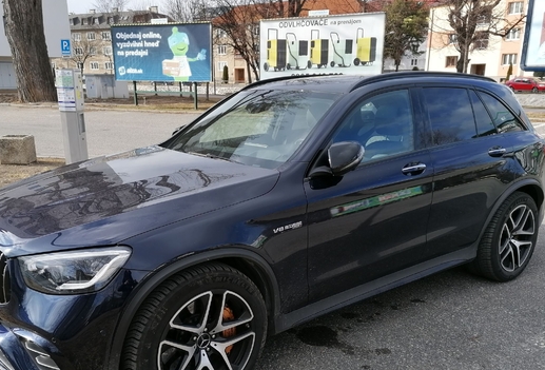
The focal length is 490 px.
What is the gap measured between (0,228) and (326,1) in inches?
2079

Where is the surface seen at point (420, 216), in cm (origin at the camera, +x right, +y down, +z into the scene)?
(105, 23, 347)

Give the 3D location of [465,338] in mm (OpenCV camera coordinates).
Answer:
(1322, 1055, 3309)

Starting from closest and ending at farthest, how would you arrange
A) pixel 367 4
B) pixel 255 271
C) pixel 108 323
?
pixel 108 323
pixel 255 271
pixel 367 4

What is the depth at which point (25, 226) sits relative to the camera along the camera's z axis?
2.39 meters

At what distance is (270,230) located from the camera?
2669 mm

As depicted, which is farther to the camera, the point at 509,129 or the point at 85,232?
the point at 509,129

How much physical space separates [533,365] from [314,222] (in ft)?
5.41

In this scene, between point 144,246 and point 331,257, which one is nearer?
point 144,246

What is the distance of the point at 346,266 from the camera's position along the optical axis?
3.09m

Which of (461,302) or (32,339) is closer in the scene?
(32,339)

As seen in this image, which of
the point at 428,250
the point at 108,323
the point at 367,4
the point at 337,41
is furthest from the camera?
the point at 367,4

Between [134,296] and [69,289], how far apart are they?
28cm

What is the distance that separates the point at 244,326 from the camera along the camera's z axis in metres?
2.67

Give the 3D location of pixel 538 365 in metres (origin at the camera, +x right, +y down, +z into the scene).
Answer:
(1.65, 1.12, 3.00)

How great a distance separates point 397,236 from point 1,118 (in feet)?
60.2

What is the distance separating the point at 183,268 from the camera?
234 centimetres

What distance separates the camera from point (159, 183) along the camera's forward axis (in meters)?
2.81

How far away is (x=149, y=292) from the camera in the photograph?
2.23 metres

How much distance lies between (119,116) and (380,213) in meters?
17.0

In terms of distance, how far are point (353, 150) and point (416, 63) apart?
241ft

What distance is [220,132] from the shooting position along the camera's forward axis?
12.3 ft

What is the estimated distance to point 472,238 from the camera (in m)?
3.97
